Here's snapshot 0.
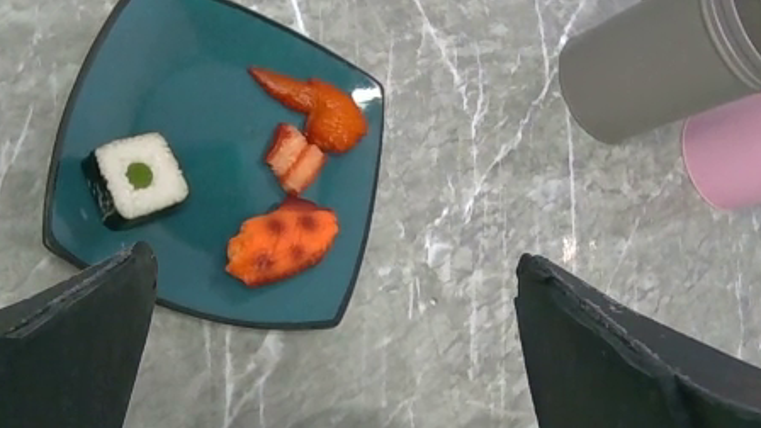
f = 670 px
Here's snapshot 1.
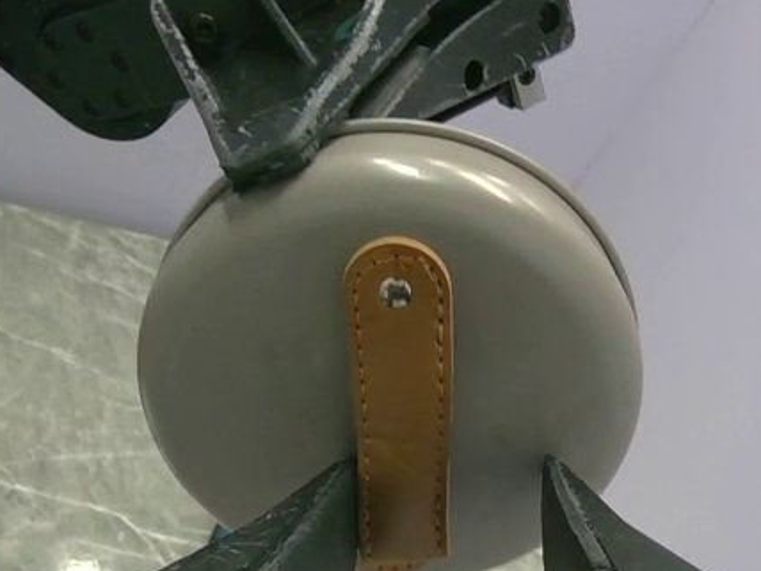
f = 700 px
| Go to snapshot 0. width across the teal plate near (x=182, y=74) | 19 centimetres |
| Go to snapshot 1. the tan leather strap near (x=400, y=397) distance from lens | 13 centimetres |
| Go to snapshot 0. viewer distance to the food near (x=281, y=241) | 37 centimetres |
